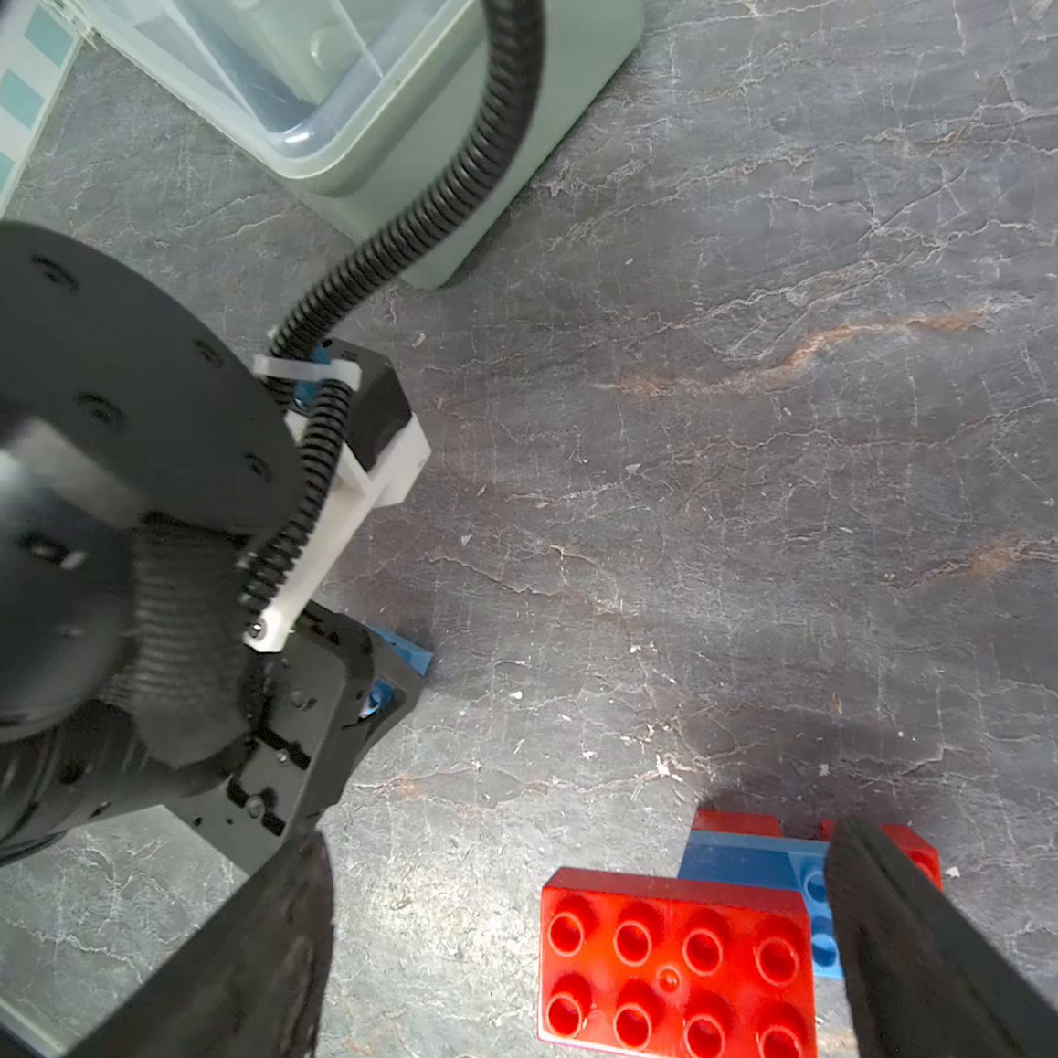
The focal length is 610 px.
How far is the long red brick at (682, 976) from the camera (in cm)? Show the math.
True size ≈ 6.4 cm
Opposite edges: (541, 961), (812, 990)
Size in pixels = √((812 - 541)² + (990 - 961)²) = 273 px
Distance from the camera = focal length × true size / size in pixels = 610 × 6.4 / 273 = 14.3 cm
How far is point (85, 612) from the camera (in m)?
0.097
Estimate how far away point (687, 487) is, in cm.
28.8
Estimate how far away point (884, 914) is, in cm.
7.6
